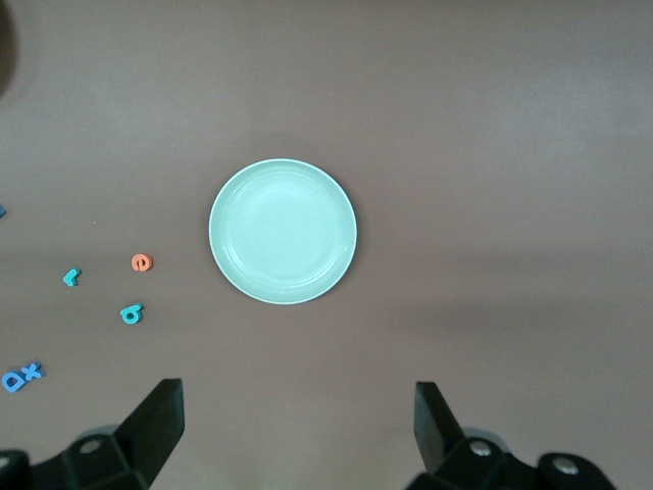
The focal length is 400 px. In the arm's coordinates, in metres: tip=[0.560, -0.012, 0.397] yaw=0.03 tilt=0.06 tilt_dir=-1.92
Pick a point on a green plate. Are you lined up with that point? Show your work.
Green plate: pixel (283, 231)
Where the gripper would land: (324, 241)
Error right in the image ≈ -0.057 m
Error up in the image ≈ 0.015 m
Image right, in the arm's axes = (cos(yaw), sin(yaw)) = (cos(0.03), sin(0.03)) = (1.000, 0.030)
Image up, in the arm's axes = (-sin(yaw), cos(yaw)) = (-0.030, 1.000)
Move = error right · image right + error up · image up = -0.057 · (1.000, 0.030) + 0.015 · (-0.030, 1.000) = (-0.057, 0.013) m
New position = tip + move = (0.560, -0.012) + (-0.057, 0.013) = (0.503, 0.001) m
Length of the move = √((-0.057)² + 0.013²) = 0.058 m
Lined up (within 0.02 m)? 0.058 ≥ 0.02, so no
